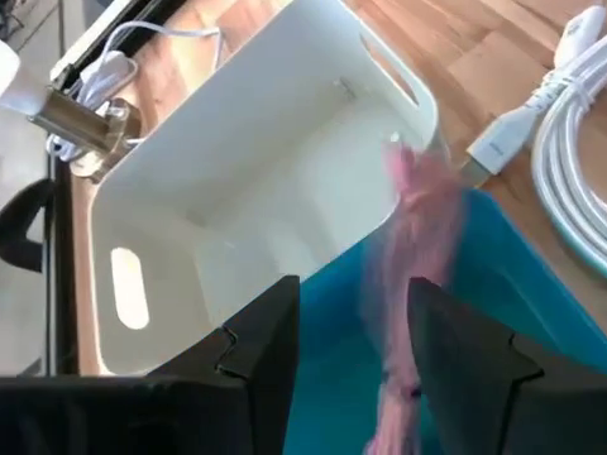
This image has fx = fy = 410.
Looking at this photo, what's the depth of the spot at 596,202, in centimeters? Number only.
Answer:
17.0
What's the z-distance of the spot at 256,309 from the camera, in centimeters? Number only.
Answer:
8.6
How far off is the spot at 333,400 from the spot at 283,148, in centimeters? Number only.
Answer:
16.8
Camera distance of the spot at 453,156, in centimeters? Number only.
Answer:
22.7
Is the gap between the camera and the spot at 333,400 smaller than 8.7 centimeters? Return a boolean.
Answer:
false
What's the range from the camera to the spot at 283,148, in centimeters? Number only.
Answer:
29.1
